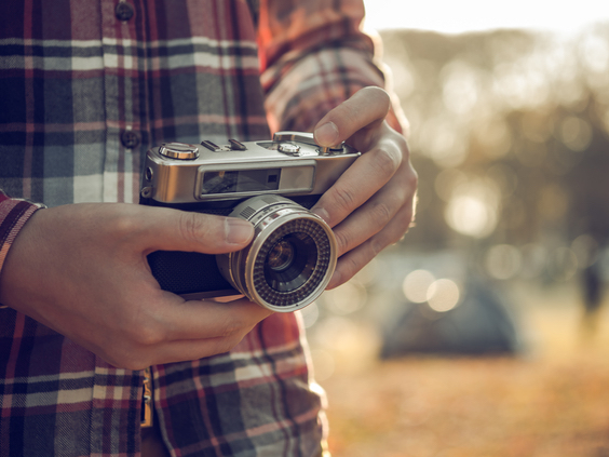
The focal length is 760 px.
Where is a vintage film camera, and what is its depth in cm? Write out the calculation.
Position in the image: (256, 201)
Edge pixels: (141, 184), (334, 242)
Size in pixels = sqrt((334 - 141)^2 + (242 - 184)^2) = 202 px
Actual size: about 11.9 cm
Distance = focal length * actual size / size in pixels = 760 * 11.9 / 202 = 44.8 cm
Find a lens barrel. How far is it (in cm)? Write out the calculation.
Position in the image: (281, 254)
Edge pixels: (273, 195), (287, 311)
Size in pixels = sqrt((287 - 273)^2 + (311 - 195)^2) = 117 px
Actual size: about 6.8 cm
Distance = focal length * actual size / size in pixels = 760 * 6.8 / 117 = 44.2 cm
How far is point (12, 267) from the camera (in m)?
0.393
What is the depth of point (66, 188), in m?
0.457
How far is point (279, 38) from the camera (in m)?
0.580
